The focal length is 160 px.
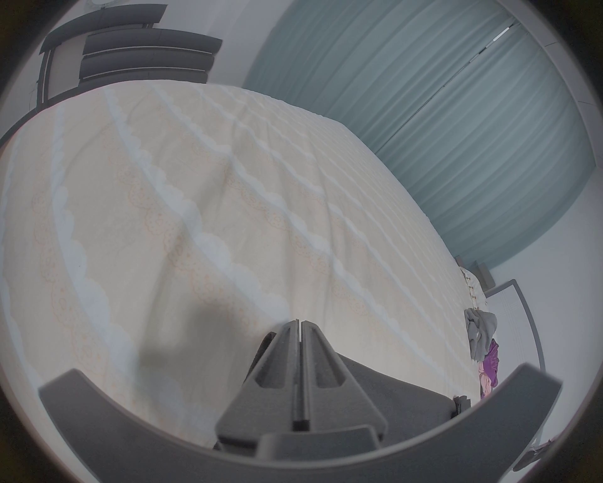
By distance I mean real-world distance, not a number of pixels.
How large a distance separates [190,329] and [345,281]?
132 mm

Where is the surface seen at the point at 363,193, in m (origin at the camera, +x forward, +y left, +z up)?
(0.320, -0.131, 0.100)

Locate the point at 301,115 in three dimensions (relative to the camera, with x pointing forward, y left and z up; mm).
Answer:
(442, -3, 403)

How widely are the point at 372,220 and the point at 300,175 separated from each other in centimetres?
15.0

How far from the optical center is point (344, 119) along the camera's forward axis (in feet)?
3.926

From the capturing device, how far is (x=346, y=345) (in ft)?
0.387

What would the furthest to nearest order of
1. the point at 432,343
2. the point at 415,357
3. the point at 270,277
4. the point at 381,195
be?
the point at 381,195 > the point at 432,343 > the point at 415,357 > the point at 270,277

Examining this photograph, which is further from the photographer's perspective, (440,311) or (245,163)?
(440,311)

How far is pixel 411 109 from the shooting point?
0.897 m

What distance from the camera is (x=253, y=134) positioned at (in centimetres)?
20.8

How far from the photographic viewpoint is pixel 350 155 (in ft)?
1.509

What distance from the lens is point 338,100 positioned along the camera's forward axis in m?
1.139

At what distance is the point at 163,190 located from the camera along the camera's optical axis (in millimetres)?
95

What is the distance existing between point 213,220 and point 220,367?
0.094 meters

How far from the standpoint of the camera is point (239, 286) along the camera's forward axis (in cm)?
9.7

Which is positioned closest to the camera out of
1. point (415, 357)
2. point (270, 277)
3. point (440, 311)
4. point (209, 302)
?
point (209, 302)

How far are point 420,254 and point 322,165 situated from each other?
334 mm

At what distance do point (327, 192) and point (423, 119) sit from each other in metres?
1.433

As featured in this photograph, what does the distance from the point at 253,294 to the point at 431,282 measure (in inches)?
16.19

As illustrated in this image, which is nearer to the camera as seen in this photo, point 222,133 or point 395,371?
point 395,371

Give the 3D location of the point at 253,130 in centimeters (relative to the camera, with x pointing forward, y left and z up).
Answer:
(21.5, 7.2, 17.2)

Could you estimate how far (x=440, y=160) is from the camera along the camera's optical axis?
96.8 centimetres

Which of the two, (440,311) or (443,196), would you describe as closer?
(440,311)
